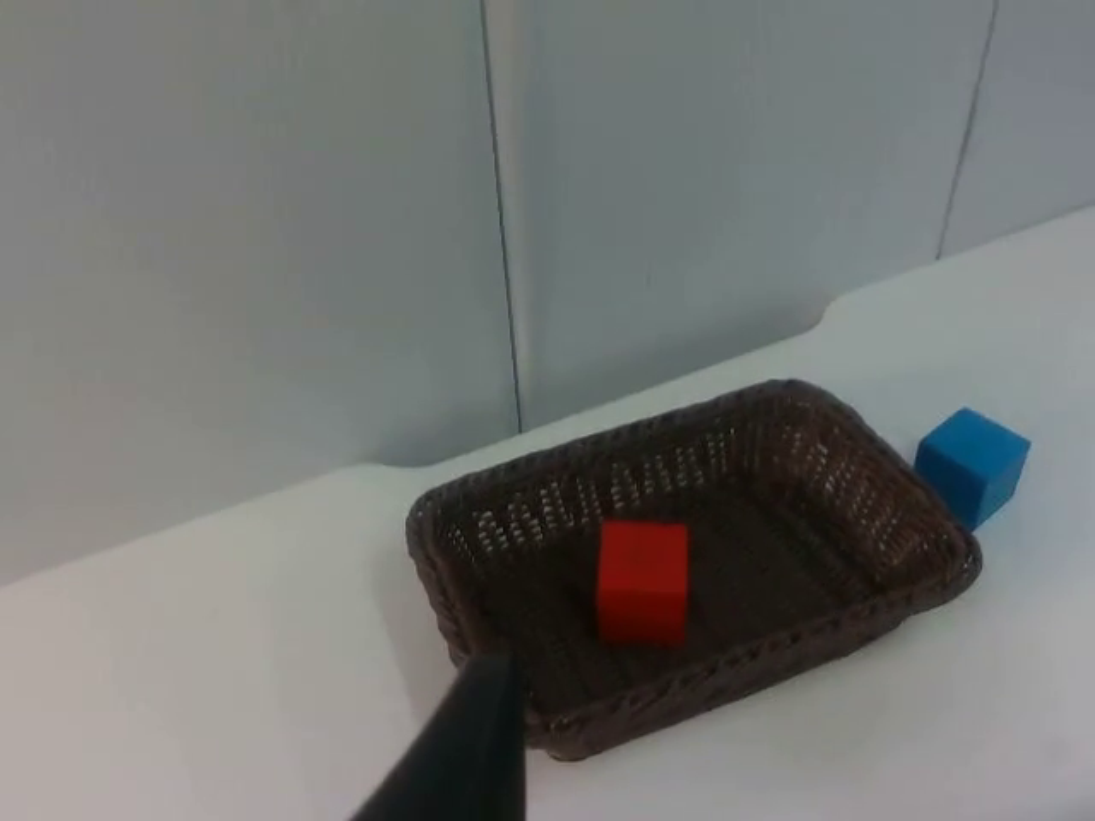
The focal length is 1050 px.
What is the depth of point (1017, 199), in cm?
91.8
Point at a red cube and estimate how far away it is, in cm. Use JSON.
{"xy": [644, 555], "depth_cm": 58.7}
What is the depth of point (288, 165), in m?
0.599
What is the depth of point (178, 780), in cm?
57.6
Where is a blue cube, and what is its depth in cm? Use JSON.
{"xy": [970, 457], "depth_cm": 66.4}
